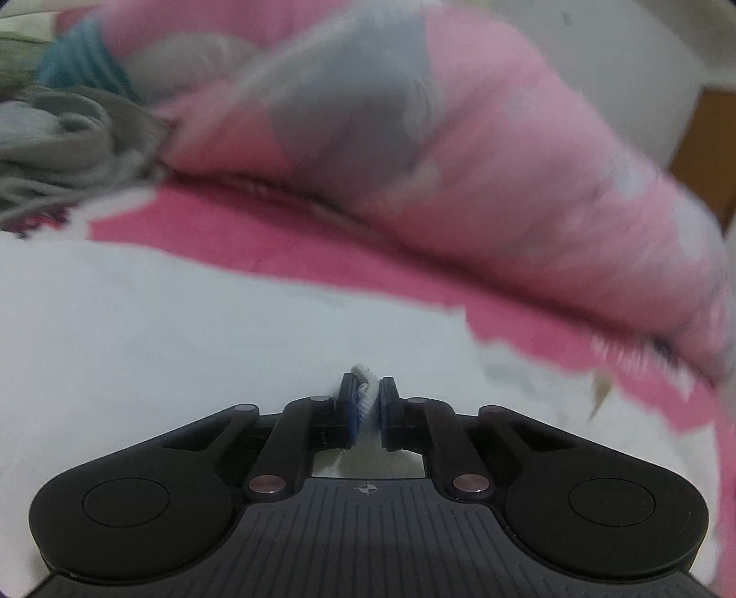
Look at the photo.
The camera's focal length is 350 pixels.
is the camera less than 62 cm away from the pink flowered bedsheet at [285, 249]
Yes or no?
Yes
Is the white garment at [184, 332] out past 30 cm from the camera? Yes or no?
No
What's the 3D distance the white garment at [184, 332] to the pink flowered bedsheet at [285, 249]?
Estimated: 11.2 cm.
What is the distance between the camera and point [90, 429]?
Around 9.8 cm.
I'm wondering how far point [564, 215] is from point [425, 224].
About 12.9 cm.
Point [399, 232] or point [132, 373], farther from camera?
Point [399, 232] is the more distant one.
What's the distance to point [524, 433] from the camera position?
Roughly 8.5 cm.
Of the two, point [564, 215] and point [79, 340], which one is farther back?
Point [564, 215], by depth.
